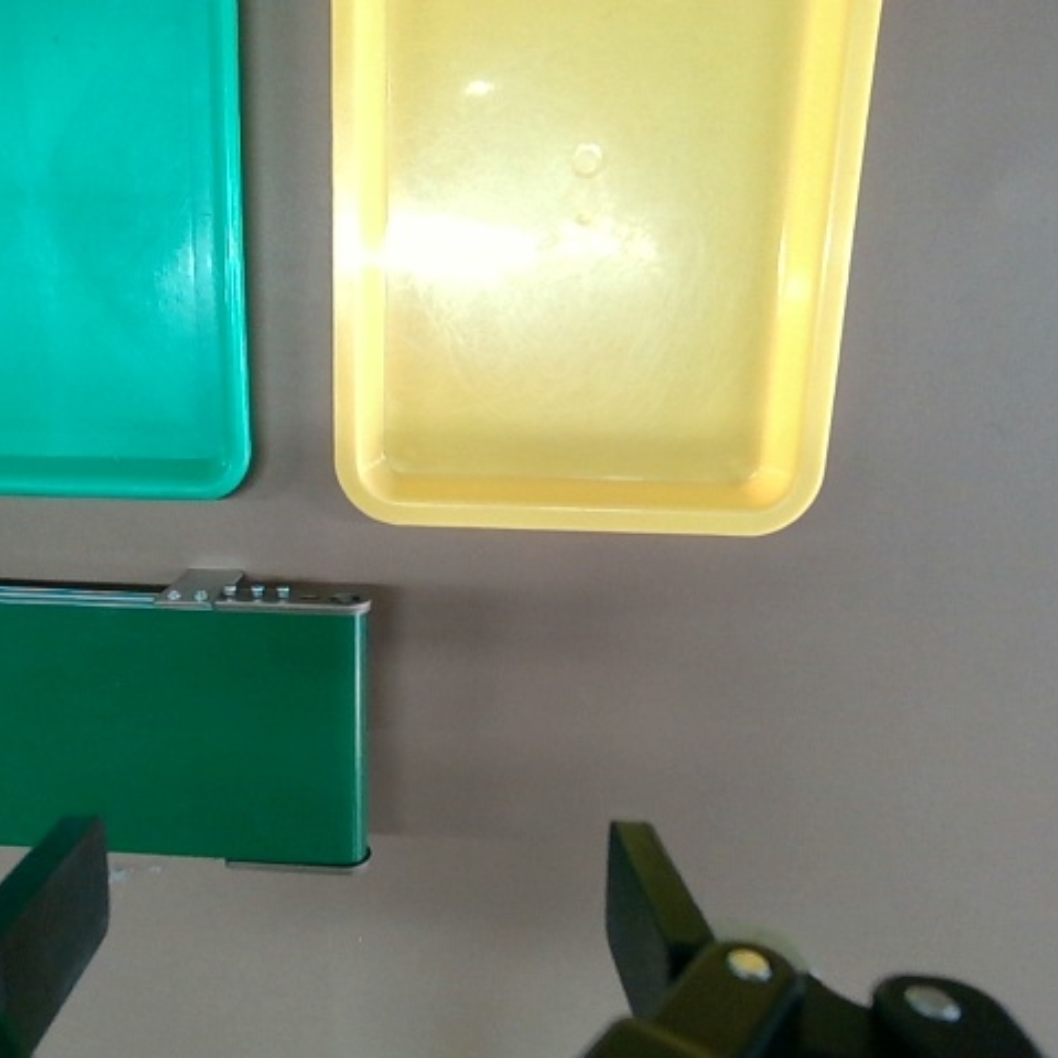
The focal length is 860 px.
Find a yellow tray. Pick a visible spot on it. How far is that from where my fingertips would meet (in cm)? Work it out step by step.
Where the fingertips would meet: pixel (366, 843), depth ≈ 16.4 cm
Yellow tray: pixel (596, 197), depth ≈ 45.5 cm
Ahead = object depth - fingertip depth = 45.5 - 16.4 = 29.1 cm
Right of the fingertips ≈ 10.4 cm
Down from the fingertips ≈ -23.9 cm
Distance = √(ahead² + right² + down²) = √(29.1² + 10.4² + (-23.9)²) = 39.1 cm
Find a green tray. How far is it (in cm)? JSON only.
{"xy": [12, 170], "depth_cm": 47.4}
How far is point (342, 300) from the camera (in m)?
0.453
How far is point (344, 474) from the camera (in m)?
0.474
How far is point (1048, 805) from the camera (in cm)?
51.6
